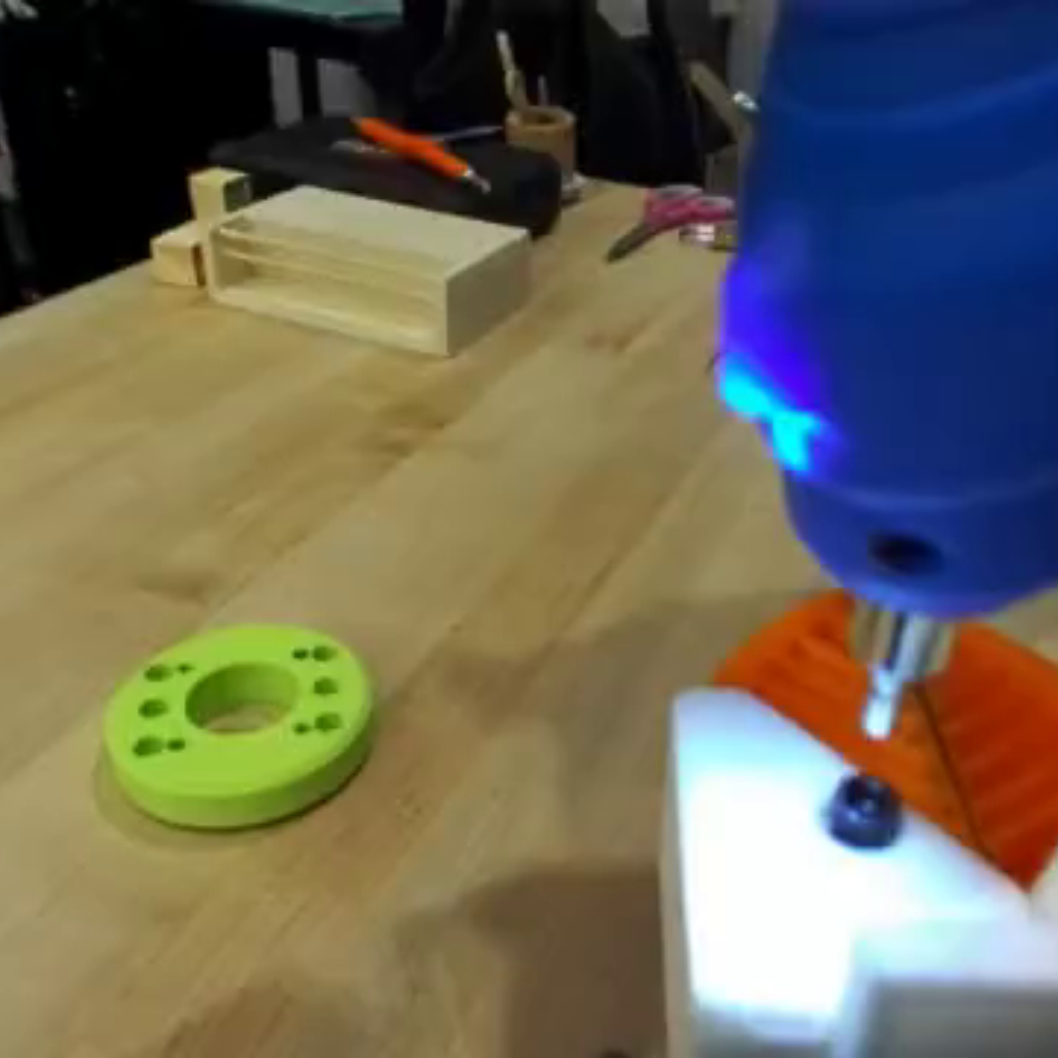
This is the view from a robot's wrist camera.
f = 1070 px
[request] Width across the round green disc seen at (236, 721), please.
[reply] 0.087 m
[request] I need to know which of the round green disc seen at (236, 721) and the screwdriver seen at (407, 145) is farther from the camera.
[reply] the screwdriver
